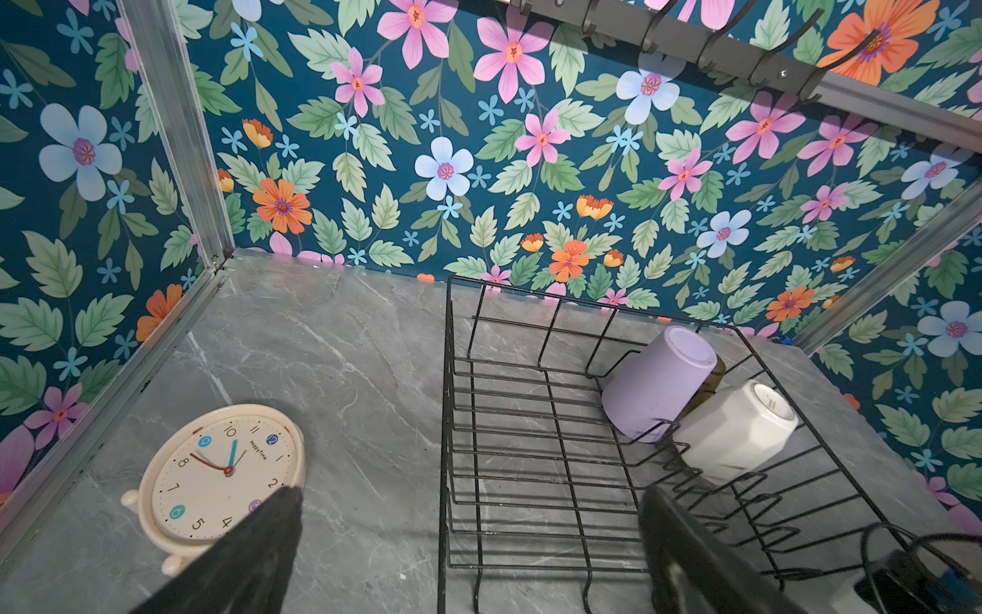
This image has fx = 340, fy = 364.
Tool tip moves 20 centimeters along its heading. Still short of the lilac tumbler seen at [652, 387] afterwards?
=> yes
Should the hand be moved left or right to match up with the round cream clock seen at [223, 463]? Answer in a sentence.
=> To bring the tool in line with the round cream clock seen at [223, 463], nudge it left.
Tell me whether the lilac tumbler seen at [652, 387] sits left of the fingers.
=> no
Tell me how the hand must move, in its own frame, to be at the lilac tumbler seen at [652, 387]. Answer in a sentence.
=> It's 21.8 centimeters to the right, 16.7 centimeters down and 25.8 centimeters forward.
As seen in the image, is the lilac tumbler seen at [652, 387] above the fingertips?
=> Yes.
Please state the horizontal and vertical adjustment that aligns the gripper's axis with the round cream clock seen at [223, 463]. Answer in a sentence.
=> It's 22.7 centimeters to the left and 17.4 centimeters down in the gripper's frame.
